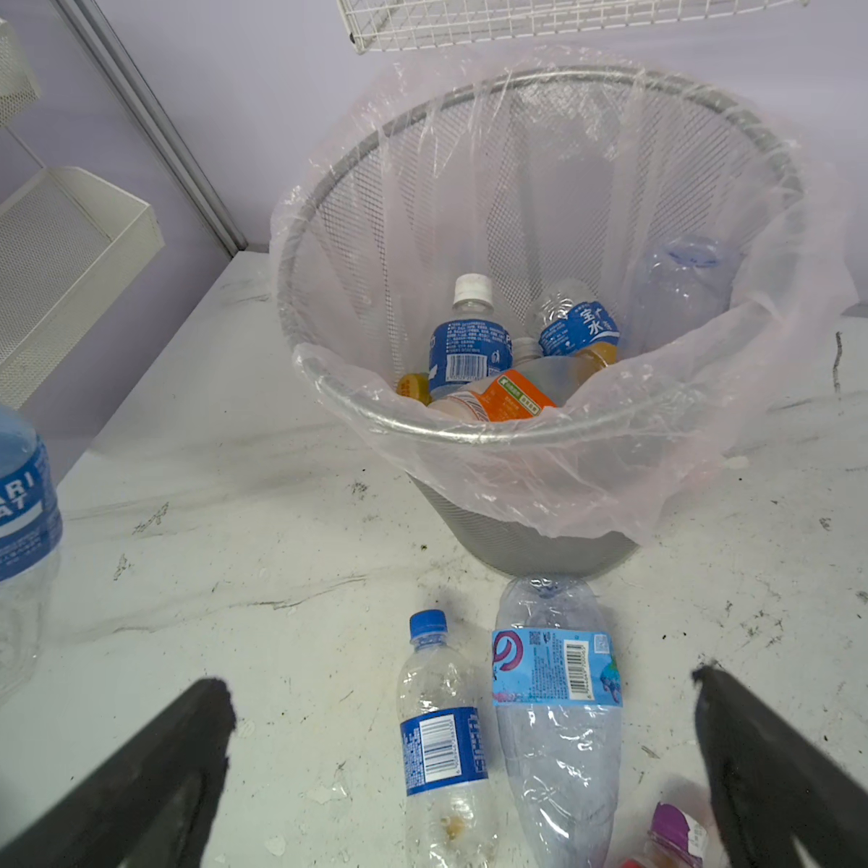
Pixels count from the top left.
The purple cap seen at (x=678, y=830), when compared with the blue Pocari Sweat label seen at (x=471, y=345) in the photo, sits on the right.
In image terms, the vertical direction the purple cap seen at (x=678, y=830) must move to reach the blue Pocari Sweat label is up.
